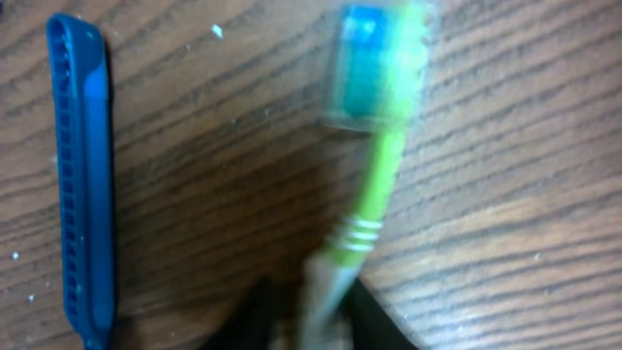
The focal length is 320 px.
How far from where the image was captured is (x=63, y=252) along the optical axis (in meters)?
0.09

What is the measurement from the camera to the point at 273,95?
9.1 centimetres

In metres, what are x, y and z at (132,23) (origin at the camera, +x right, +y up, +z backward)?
(-0.051, 0.043, -0.088)

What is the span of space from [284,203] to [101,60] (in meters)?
0.06

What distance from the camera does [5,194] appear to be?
94 mm

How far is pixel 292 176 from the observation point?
0.306 ft

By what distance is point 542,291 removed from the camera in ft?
0.32

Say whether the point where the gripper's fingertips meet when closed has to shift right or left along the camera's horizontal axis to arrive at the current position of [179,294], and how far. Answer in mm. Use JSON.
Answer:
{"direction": "left", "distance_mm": 41}

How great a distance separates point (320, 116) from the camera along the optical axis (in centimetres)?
9.1

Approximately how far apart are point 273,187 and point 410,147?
0.04 meters

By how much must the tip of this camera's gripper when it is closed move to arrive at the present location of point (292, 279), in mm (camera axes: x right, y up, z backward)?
(-5, 2, -2)

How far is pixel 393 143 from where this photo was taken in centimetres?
8.9

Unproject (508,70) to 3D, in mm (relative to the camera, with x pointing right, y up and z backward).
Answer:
(56, 30, -90)

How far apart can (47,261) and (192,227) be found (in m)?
0.05

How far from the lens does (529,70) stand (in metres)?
0.09

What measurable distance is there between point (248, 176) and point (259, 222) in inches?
0.56

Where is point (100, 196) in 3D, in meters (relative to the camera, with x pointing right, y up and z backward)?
(-0.060, -0.006, -0.088)

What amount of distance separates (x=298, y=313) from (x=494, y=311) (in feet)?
0.20

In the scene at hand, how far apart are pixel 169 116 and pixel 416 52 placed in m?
0.07

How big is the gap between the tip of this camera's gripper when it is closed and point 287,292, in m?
0.008

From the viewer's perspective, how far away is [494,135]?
0.09 meters
